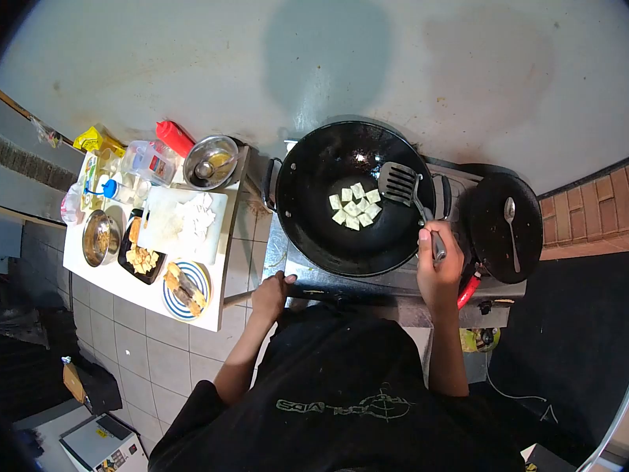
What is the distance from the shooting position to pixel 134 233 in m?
0.685

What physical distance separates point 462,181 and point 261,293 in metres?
0.564

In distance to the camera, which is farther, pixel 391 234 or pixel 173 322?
pixel 173 322

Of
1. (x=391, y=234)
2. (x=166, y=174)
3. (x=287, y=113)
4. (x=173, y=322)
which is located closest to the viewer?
(x=391, y=234)

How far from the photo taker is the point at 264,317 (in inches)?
17.22

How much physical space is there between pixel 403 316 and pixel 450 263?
0.397 m

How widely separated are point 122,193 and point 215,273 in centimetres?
44.5

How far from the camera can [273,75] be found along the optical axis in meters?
0.404

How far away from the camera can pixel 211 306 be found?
0.663 m

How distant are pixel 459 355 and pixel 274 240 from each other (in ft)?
1.746

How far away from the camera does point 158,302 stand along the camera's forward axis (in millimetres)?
657

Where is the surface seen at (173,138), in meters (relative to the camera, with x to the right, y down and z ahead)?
(-0.437, -0.295, 0.608)

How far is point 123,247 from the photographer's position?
0.676m

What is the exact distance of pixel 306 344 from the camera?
38.3cm

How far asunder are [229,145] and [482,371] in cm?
182.1

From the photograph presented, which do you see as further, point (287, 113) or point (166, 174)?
point (166, 174)

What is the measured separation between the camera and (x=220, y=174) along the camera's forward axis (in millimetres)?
714

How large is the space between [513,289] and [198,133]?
3.455 ft

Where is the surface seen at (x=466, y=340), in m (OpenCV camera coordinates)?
(0.769, 0.544, 0.980)

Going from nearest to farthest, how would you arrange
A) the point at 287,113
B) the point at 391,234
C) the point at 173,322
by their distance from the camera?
the point at 391,234
the point at 287,113
the point at 173,322

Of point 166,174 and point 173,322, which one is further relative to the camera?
point 173,322

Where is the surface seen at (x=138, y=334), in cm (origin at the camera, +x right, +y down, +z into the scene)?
(-130.5, 71.5, 132.2)

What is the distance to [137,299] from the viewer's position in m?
0.651
